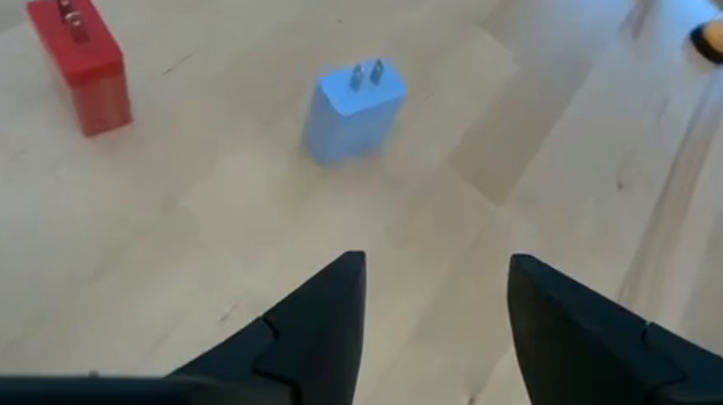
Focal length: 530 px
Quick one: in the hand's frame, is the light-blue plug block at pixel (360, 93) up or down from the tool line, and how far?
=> For the arm to point straight at the light-blue plug block at pixel (360, 93), its up/down shift in the gripper's own frame is 0.004 m up.
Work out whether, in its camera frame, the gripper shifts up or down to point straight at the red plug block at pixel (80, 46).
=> To be aimed dead at the red plug block at pixel (80, 46), I should move in my camera view up.
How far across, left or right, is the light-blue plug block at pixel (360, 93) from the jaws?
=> Lining my fingers up with the light-blue plug block at pixel (360, 93) takes a sideways move of 0.024 m to the left.
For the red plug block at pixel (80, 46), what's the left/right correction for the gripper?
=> In the left-right direction, the red plug block at pixel (80, 46) is displaced from the claw by 0.152 m to the left.
